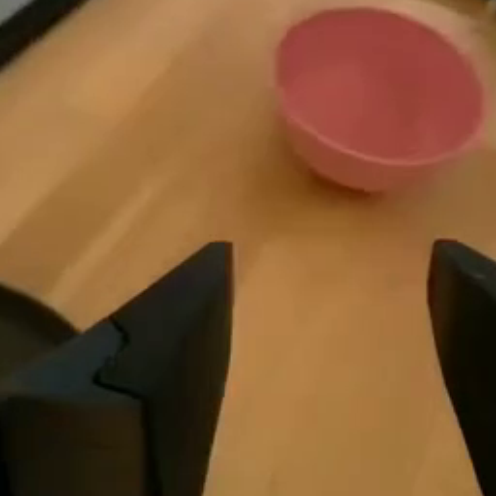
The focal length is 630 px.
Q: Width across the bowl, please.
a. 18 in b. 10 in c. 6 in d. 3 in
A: c. 6 in
